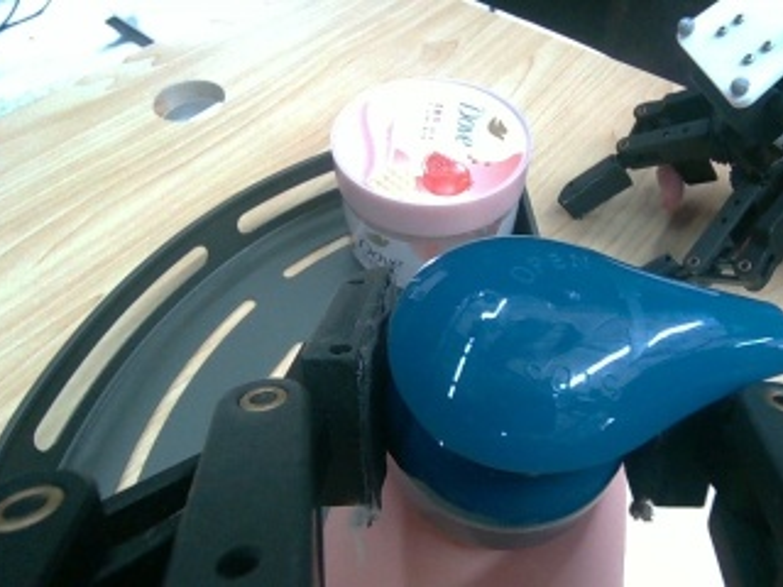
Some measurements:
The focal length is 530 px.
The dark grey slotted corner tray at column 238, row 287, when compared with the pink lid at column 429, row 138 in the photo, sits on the left.
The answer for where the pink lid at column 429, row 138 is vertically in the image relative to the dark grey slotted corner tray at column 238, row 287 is up.
